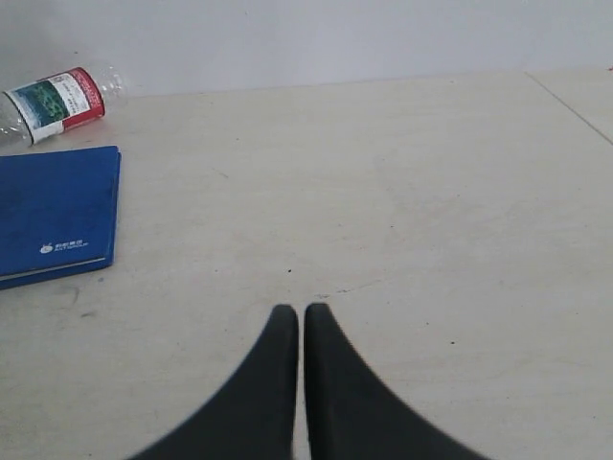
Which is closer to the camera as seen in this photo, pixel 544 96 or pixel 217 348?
pixel 217 348

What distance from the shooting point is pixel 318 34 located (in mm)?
609

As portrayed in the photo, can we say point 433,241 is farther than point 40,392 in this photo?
Yes

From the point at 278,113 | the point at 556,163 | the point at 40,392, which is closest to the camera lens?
the point at 40,392

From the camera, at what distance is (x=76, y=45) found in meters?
0.596

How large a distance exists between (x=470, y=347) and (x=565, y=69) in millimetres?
526

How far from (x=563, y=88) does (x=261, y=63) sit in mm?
394

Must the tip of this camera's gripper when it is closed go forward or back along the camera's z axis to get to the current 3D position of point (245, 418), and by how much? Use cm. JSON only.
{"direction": "back", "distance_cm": 5.0}

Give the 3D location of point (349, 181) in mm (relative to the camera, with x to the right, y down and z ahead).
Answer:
(43, -28, 465)

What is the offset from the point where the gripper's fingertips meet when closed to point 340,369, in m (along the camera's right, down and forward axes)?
(0.007, -0.003, -0.036)

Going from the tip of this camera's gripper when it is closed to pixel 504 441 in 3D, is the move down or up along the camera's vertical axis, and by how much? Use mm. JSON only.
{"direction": "down", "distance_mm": 93}

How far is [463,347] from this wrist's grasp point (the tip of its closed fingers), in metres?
0.219

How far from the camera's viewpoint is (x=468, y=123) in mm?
551

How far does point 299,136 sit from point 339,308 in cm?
26.2

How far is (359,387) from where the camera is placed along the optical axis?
79 mm

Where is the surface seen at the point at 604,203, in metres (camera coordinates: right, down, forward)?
(0.263, -0.006, 0.419)

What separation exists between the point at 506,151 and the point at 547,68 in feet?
0.825

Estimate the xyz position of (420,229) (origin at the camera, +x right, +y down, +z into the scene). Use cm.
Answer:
(9.8, 1.7, 40.2)

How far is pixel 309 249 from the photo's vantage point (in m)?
0.387

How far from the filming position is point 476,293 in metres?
0.341

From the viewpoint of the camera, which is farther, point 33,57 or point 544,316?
point 33,57

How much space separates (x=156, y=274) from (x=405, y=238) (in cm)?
20.3

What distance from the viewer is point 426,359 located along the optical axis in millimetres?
299

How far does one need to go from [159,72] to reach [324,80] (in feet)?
0.720

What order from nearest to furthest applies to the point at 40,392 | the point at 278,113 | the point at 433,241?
1. the point at 40,392
2. the point at 433,241
3. the point at 278,113

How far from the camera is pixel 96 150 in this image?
1.649 ft

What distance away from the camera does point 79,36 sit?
1.933 feet
